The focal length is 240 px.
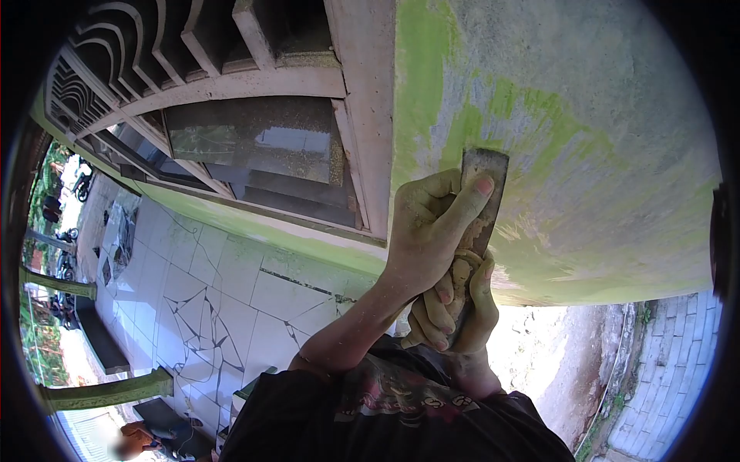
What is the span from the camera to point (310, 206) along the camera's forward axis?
0.605m

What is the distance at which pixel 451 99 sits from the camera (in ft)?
0.400

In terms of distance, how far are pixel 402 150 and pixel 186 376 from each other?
3.293 m

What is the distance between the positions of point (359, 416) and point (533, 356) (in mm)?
2718

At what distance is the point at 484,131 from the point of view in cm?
13.7

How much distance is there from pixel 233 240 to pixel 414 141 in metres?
2.416

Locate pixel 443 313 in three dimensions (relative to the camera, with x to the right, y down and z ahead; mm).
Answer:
(66, 62, 193)

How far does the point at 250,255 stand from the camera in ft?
6.942

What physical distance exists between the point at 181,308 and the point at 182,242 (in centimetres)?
79.2

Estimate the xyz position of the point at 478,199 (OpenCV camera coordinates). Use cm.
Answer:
(8.1, -3.2, 15.9)

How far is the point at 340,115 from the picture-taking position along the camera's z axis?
0.210m

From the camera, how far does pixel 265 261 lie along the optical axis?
2105 mm

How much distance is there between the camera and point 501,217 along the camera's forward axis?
0.255 m

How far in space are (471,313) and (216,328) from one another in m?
2.594

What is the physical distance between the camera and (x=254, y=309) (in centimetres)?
200.2

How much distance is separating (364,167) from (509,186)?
0.583 ft

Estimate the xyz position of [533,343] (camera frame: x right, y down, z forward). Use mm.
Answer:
(1815, 1097, 1941)

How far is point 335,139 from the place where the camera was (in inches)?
10.73
